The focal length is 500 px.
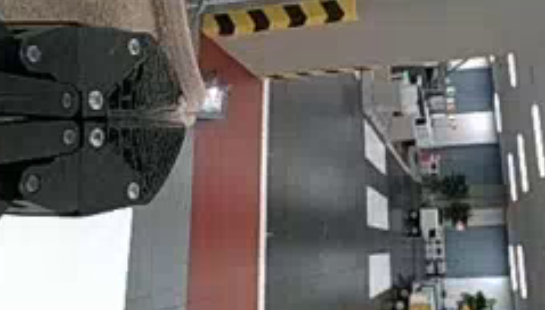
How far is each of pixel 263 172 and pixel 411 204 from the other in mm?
9372

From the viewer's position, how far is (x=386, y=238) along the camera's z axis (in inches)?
314.11

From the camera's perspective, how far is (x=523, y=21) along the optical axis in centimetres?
228.9

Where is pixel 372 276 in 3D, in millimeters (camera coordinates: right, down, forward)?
(1383, 1655, 6744)

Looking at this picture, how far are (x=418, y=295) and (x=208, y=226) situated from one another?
22.259 ft

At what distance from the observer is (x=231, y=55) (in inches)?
115.60

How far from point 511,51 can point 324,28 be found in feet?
3.623

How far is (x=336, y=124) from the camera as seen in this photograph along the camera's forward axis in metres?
5.362

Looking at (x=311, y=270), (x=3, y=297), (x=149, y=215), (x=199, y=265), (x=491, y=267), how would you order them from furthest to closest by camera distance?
(x=491, y=267), (x=311, y=270), (x=199, y=265), (x=149, y=215), (x=3, y=297)

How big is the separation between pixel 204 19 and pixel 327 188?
2.648 meters

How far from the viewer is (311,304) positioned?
4.142m

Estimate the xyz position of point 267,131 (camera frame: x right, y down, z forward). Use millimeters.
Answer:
(-17, -169, 3459)

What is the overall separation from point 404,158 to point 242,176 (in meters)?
8.949

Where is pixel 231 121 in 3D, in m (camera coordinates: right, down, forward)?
(-0.223, -0.196, 2.926)

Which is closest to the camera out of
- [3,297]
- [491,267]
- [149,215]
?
[3,297]

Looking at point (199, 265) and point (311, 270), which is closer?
point (199, 265)

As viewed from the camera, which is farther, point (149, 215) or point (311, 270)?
point (311, 270)

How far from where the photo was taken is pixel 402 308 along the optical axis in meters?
8.458

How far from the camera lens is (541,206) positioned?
8100mm

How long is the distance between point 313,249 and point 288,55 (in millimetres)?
2001

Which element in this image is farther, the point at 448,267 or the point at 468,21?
the point at 448,267

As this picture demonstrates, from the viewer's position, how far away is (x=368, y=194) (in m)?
6.813

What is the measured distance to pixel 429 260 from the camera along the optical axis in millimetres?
13327
